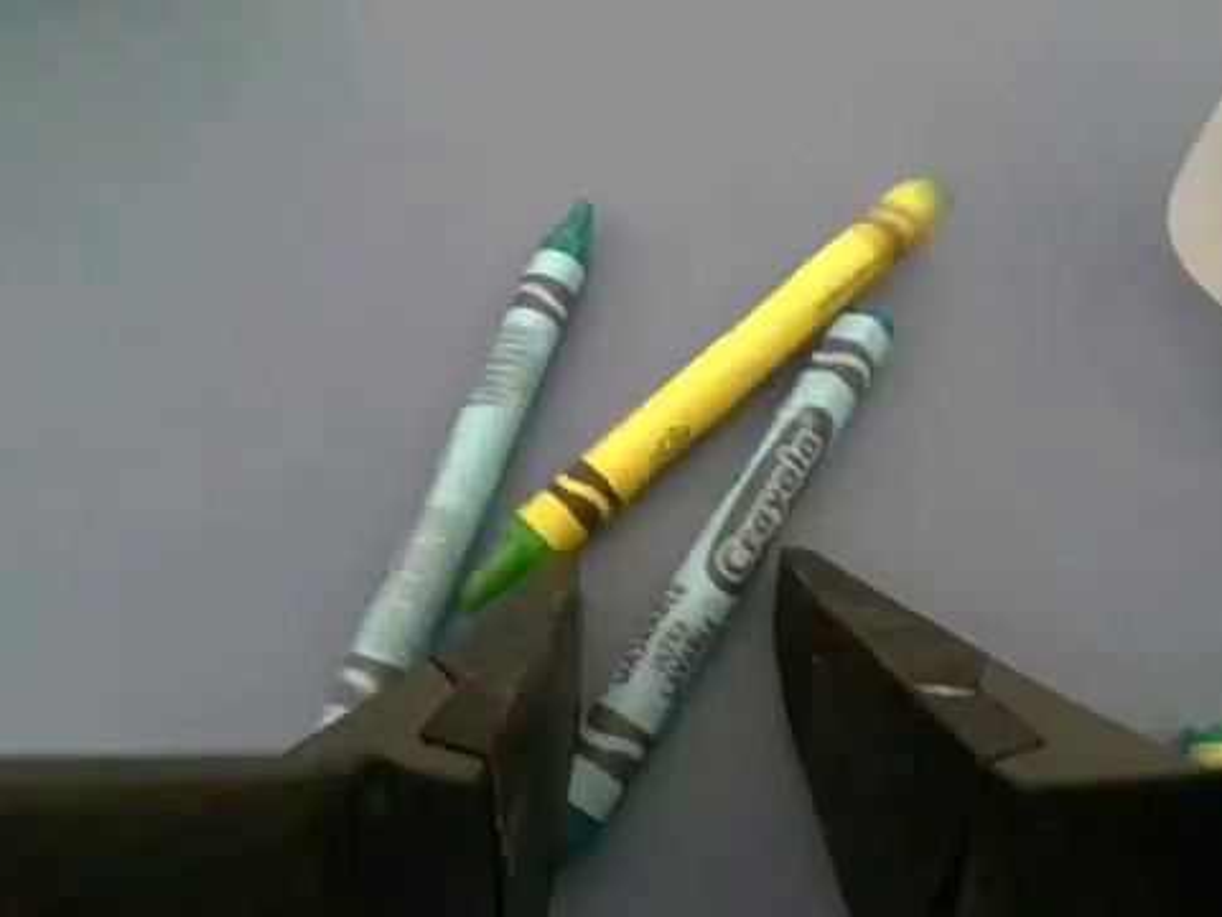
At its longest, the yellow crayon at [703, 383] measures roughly 9.6 centimeters.
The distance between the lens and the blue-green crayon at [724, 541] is 10.9 centimeters.
